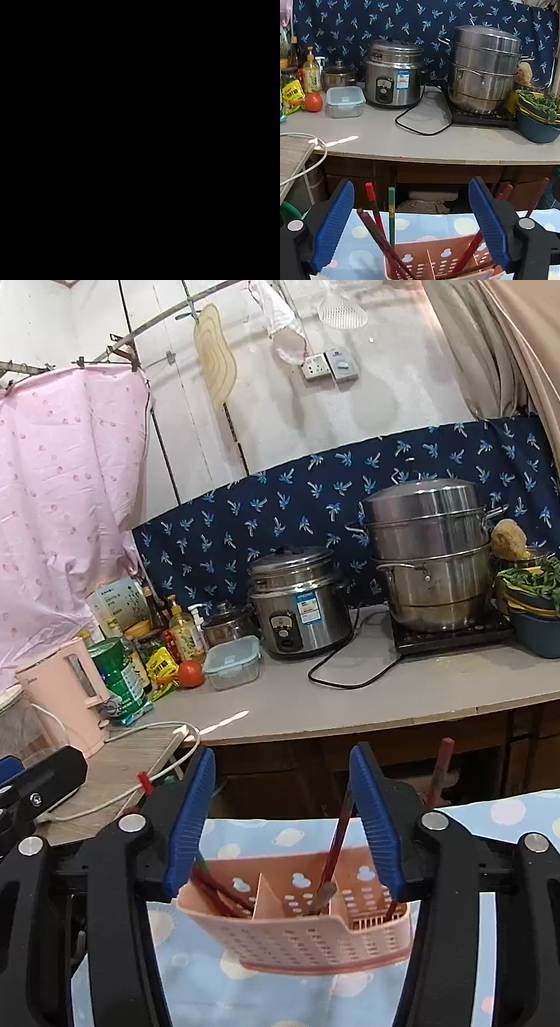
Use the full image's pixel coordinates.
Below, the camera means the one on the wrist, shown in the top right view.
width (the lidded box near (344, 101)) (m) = 0.147
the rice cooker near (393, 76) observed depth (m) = 0.821
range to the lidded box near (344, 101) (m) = 0.783
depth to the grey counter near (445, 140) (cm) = 71.9
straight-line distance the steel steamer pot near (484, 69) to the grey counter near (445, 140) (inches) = 11.4
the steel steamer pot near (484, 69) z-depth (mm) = 732
